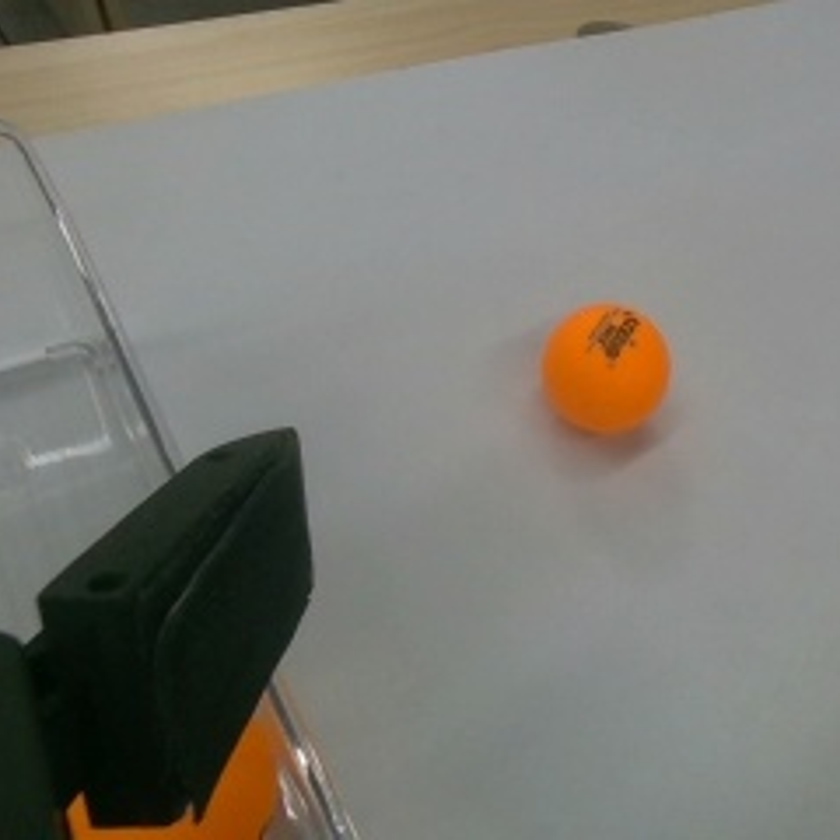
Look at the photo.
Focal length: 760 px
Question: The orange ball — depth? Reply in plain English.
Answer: It's 21.9 centimeters away.

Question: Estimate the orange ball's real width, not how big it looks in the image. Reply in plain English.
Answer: My estimate is 3.8 centimeters.

